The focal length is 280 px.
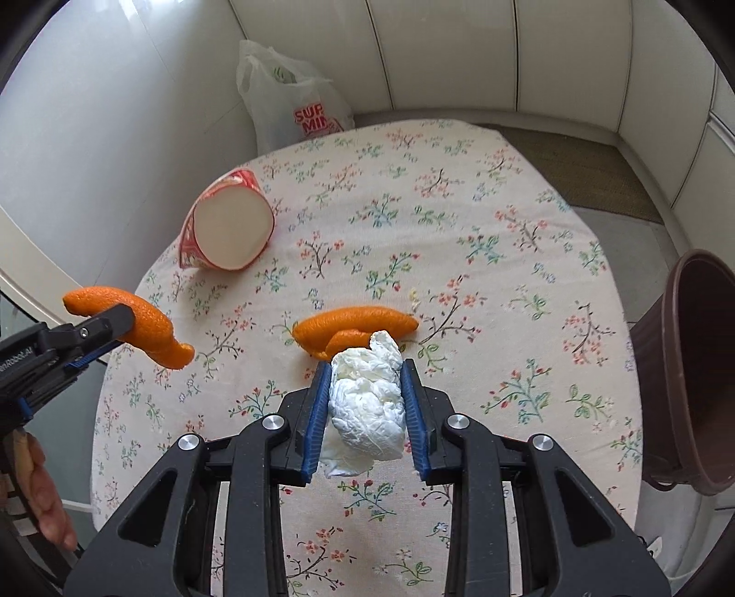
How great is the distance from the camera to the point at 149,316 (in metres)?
0.139

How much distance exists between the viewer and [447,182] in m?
0.286

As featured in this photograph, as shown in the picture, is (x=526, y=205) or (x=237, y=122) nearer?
(x=526, y=205)

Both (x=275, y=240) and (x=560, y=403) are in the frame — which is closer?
(x=560, y=403)

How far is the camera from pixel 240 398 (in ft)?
0.706

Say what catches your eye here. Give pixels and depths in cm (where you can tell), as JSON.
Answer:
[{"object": "crumpled tissue", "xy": [368, 404], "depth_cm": 9.5}, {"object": "floral tablecloth", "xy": [482, 239], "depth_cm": 23.7}, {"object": "brown bin", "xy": [693, 367]}, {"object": "white plastic bag", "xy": [294, 101], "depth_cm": 60.0}]

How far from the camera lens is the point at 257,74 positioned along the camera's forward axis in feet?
1.682

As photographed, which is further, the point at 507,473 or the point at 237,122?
the point at 237,122

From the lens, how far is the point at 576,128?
621mm

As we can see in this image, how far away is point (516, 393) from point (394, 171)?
271 mm

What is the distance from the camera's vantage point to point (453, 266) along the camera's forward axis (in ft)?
0.758

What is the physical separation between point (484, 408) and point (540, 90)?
920 millimetres

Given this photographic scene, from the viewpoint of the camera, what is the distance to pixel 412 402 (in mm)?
90

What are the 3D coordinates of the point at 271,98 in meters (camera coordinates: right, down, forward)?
(-0.255, -0.535, 0.578)

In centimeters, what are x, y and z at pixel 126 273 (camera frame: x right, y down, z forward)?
(-48.0, -5.4, 40.9)

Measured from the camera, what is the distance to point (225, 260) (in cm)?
26.4

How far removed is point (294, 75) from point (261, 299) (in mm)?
707

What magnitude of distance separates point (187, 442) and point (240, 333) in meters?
0.200
